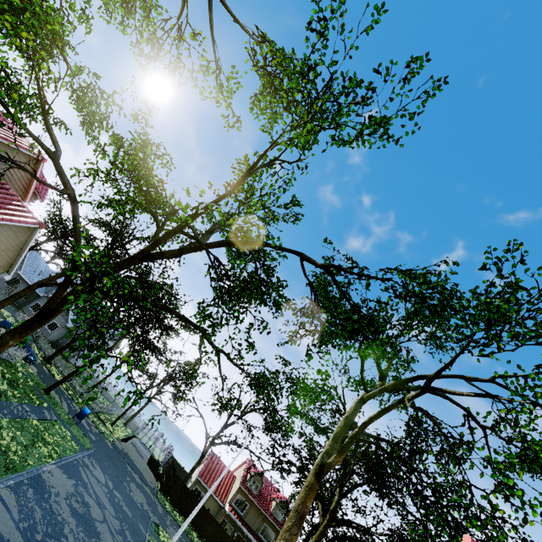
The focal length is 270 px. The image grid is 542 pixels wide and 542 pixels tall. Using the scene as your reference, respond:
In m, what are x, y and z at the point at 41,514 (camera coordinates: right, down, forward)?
(-8.53, 9.06, 10.09)

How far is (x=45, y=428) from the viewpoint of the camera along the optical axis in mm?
16203

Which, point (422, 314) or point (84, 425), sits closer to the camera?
point (422, 314)

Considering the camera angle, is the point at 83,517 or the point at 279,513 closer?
the point at 83,517

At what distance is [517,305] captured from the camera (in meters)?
13.3

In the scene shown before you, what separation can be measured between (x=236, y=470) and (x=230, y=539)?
12.5 metres

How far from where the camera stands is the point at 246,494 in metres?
37.2

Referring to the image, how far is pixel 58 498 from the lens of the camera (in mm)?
11891

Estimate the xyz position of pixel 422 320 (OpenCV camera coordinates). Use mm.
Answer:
(4602, 1508, 8250)

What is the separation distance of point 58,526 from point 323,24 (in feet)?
59.0

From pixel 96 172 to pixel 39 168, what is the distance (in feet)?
47.7

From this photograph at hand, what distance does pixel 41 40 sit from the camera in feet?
18.0

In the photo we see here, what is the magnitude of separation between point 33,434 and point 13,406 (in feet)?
6.85

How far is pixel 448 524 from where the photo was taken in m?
16.2

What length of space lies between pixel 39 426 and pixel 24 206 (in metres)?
13.5

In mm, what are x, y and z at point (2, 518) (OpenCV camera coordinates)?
(-8255, 7605, 8320)

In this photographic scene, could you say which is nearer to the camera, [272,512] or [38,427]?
[38,427]

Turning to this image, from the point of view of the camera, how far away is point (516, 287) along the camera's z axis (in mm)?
11930

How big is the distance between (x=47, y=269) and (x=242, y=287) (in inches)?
2026

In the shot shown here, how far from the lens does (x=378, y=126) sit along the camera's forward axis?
6012 millimetres

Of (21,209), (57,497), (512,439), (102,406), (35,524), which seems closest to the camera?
(35,524)

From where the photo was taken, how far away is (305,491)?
694 inches

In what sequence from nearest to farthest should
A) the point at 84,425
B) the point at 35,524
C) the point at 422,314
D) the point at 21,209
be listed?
the point at 422,314 < the point at 35,524 < the point at 21,209 < the point at 84,425
